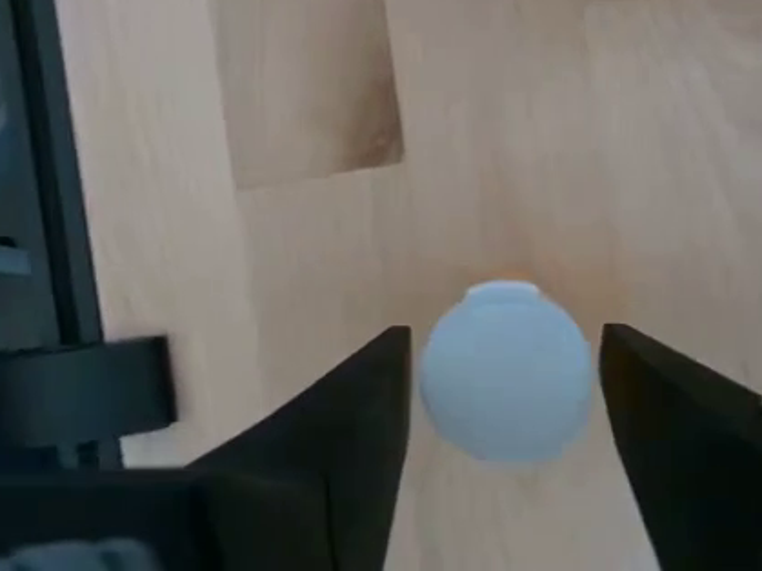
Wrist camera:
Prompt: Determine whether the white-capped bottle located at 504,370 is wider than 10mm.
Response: yes

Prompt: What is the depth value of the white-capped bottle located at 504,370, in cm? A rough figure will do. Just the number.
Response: 8

